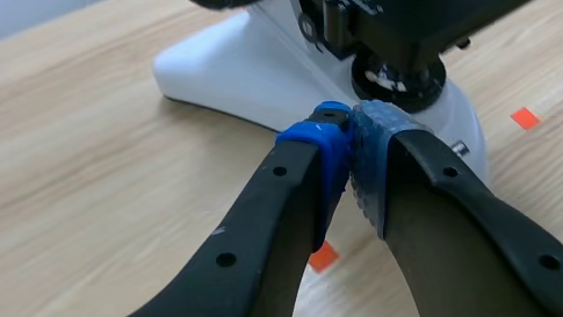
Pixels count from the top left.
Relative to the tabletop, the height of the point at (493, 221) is 9.7 in.
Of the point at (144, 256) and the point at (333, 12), the point at (333, 12) is higher.
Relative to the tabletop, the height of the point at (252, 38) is 2.5 in.
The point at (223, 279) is 9.9 in above the tabletop.
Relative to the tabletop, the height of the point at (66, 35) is 0.0 in.
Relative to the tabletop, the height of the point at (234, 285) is 9.9 in.
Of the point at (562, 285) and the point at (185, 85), the point at (185, 85) is lower.
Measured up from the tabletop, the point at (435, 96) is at 3.2 in.
